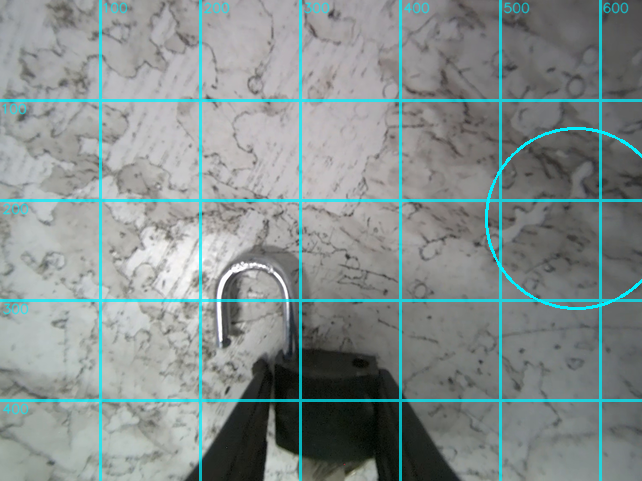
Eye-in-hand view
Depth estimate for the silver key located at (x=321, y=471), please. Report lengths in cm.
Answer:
10
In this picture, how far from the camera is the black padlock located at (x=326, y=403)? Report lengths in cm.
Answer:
8
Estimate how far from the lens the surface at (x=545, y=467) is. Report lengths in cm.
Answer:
10
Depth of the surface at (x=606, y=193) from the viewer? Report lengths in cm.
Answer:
8
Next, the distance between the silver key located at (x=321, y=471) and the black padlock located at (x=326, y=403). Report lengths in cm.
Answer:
3
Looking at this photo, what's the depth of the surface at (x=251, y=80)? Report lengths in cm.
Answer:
8
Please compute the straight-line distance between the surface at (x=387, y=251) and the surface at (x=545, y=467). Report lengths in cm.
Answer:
9
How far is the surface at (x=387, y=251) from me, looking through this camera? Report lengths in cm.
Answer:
9
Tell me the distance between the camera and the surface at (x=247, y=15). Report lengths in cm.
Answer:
8
